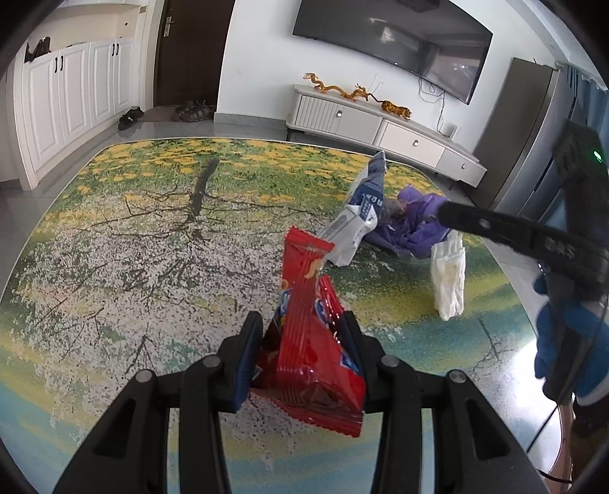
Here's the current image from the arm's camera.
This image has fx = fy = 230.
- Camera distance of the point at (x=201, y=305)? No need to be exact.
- It's about 14 centimeters away.
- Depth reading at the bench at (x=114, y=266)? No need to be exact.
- I'd estimate 14 centimeters.
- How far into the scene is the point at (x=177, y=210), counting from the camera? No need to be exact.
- I'd estimate 19 centimeters.
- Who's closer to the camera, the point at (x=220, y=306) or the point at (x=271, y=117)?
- The point at (x=220, y=306).
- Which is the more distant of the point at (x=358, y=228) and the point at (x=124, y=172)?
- The point at (x=124, y=172).
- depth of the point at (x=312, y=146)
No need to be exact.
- It's roughly 36 centimeters from the lens.
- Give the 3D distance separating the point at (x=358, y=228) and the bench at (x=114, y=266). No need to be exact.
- Looks like 18 centimeters.
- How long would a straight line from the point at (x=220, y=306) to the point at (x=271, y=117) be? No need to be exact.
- About 187 centimeters.
